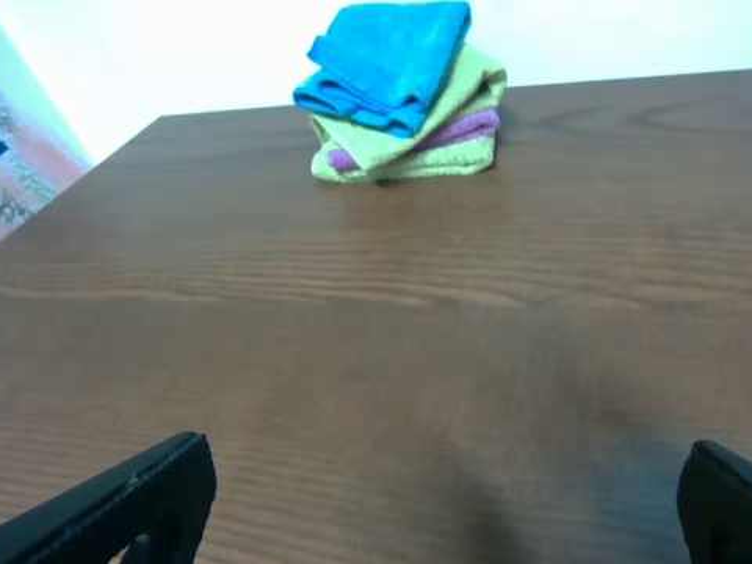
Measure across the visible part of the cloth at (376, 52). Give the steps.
Actual size ≈ 10.9 cm
Opposite edges: (326, 33), (445, 78)
Size in pixels = sqrt((445 - 326)^2 + (78 - 33)^2) = 127 px
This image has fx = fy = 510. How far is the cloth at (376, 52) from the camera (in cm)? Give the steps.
Distance = focal length * actual size / size in pixels = 510 * 10.9 / 127 = 43.8 cm
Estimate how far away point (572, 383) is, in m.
0.274
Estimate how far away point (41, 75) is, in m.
0.704
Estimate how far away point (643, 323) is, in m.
0.297
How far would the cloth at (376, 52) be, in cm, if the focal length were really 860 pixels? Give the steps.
Distance = focal length * actual size / size in pixels = 860 * 10.9 / 127 = 73.8 cm
